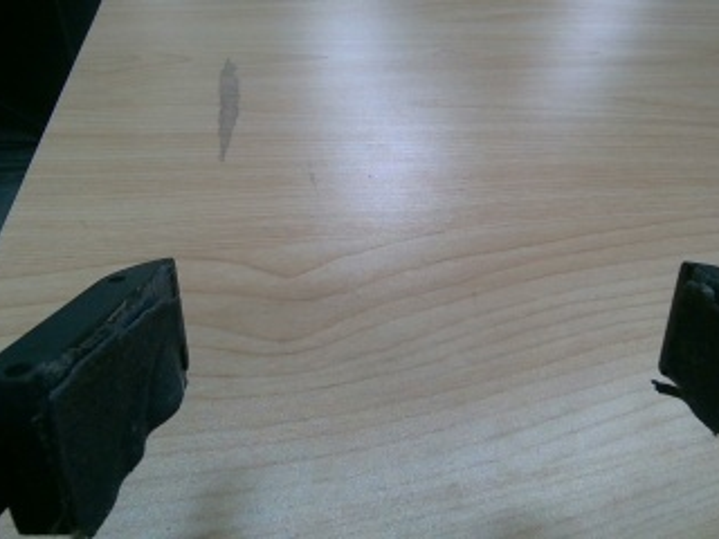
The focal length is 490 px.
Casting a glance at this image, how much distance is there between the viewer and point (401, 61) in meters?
0.273

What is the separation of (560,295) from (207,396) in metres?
0.114

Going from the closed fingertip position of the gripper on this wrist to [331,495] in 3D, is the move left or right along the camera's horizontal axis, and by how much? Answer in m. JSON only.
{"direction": "left", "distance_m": 0.019}

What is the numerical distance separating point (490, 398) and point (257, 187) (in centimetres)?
11.4

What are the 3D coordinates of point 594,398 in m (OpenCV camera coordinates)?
(0.066, 0.036, 0.135)

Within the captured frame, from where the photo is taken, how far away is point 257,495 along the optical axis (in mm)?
112

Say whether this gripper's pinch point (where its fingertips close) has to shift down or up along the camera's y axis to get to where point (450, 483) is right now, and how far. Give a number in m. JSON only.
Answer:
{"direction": "down", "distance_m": 0.044}

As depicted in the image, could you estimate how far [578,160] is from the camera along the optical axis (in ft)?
0.715

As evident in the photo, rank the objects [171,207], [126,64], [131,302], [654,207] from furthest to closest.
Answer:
[126,64]
[654,207]
[171,207]
[131,302]

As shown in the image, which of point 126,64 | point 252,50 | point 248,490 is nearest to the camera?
point 248,490

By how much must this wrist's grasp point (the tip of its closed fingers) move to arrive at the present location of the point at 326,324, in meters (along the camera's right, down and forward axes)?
(-0.022, 0.009, 0.033)

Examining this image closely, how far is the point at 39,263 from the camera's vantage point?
154 millimetres

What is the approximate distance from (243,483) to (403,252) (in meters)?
0.089

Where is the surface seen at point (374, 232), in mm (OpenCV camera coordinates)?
(5, -13, 175)

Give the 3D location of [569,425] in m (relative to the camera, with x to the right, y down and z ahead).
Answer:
(0.056, 0.042, 0.129)

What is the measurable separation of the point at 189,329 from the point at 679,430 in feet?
0.457

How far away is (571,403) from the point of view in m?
0.133

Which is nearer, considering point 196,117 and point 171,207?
point 171,207

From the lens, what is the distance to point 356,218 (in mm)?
179

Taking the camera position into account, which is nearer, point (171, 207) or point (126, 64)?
point (171, 207)

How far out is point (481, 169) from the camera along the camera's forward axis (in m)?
0.207

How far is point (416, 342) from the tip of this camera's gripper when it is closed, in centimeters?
3.4

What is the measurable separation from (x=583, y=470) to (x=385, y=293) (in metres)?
0.074

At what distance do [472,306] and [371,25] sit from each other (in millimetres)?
225

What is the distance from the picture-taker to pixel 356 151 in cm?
20.9

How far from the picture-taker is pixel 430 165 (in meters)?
0.206

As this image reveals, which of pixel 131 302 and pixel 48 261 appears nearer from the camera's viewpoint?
pixel 131 302
